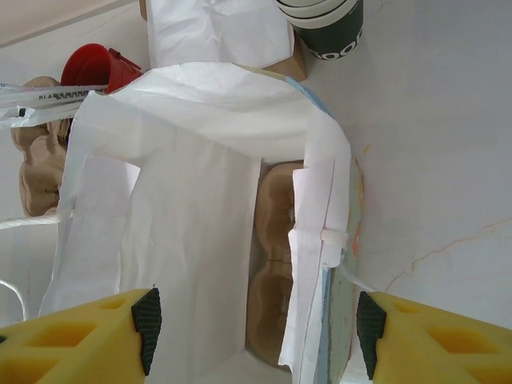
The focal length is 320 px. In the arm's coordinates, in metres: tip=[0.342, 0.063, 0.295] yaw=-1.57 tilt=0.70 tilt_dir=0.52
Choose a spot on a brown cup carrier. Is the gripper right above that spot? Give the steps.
Brown cup carrier: pixel (276, 264)
Where the gripper would land: (300, 282)
Offset right in the image ≈ -0.078 m
Offset up in the image ≈ -0.013 m (measured parallel to the ground, though from here the point appears above the landing spot)
Image right, in the arm's axes = (cos(yaw), sin(yaw)) = (cos(-1.57), sin(-1.57)) = (0.001, -1.000)
Image up, in the arm's axes = (-sin(yaw), cos(yaw)) = (1.000, 0.001)
Move = offset right * image right + offset up * image up = -0.078 * (0.001, -1.000) + (-0.013) * (1.000, 0.001) = (-0.013, 0.078) m
Target = tip + move = (0.342, 0.063) + (-0.013, 0.078) = (0.329, 0.141) m
Length of the move = sqrt((-0.013)^2 + 0.078^2) = 0.079 m
Lined up (within 0.02 m)? 0.079 >= 0.02, so no
